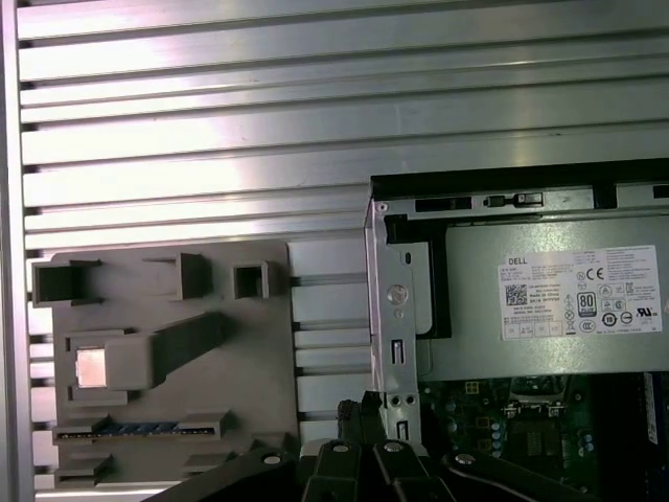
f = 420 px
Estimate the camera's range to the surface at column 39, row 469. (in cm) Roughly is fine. The depth is 38 centimeters.
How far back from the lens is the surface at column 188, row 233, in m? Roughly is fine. Roughly 0.38 meters.
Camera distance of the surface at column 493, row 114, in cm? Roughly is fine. Estimated at 36 centimeters.
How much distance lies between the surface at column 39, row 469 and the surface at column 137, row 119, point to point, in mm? approx 337 millimeters
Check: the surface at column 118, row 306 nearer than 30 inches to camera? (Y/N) Y
